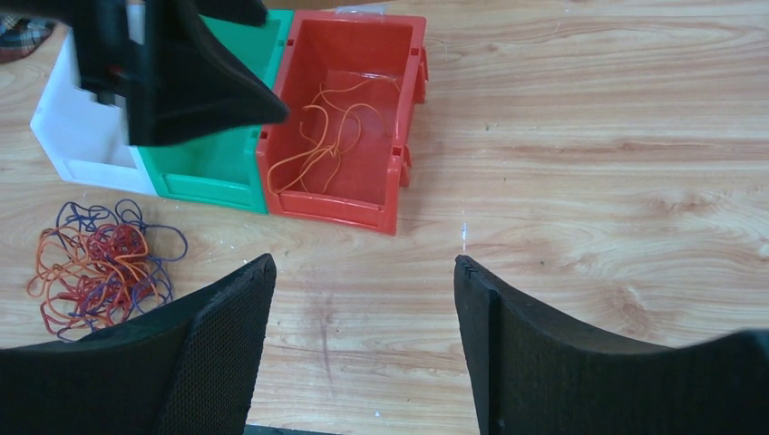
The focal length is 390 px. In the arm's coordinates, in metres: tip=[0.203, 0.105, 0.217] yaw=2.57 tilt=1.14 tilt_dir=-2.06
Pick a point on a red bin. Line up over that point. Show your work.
Red bin: at (399, 163)
Going straight down, the gripper lands at: (415, 298)
Gap right in the image ~ -0.003 m
Gap up in the image ~ 0.095 m
Image right, in the arm's axes = (cos(yaw), sin(yaw)) = (cos(2.57), sin(2.57)) = (-0.841, 0.541)
Image up, in the arm's axes = (-sin(yaw), cos(yaw)) = (-0.541, -0.841)
Move = gap right * image right + gap up * image up = -0.003 * (-0.841, 0.541) + 0.095 * (-0.541, -0.841) = (-0.049, -0.082) m
Goal = tip + move = (0.203, 0.105) + (-0.049, -0.082) = (0.154, 0.023) m
Distance to move = sqrt((-0.049)**2 + (-0.082)**2) = 0.096 m
Lined up to begin with (within 0.02 m)? 0.096 >= 0.02, so no
